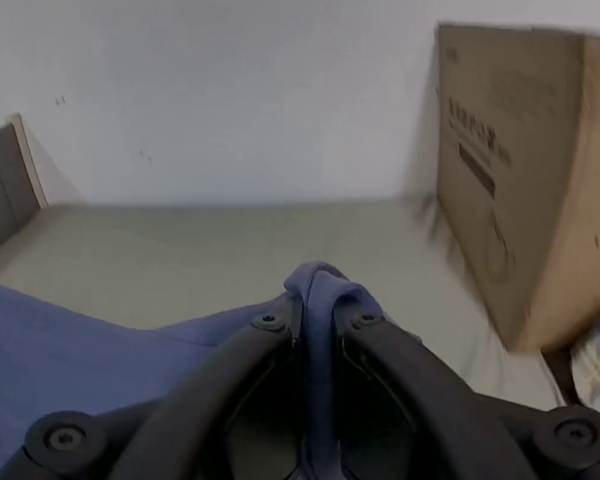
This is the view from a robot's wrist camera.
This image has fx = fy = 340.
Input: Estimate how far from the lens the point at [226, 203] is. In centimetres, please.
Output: 107.6 centimetres.
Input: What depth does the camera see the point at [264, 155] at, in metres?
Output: 0.977 metres.
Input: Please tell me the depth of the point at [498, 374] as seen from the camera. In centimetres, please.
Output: 47.2 centimetres.
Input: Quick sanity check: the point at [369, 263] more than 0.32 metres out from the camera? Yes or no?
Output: Yes.
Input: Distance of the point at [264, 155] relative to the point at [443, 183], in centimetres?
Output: 51.9 centimetres.
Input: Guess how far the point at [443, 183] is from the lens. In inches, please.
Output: 34.4 inches.
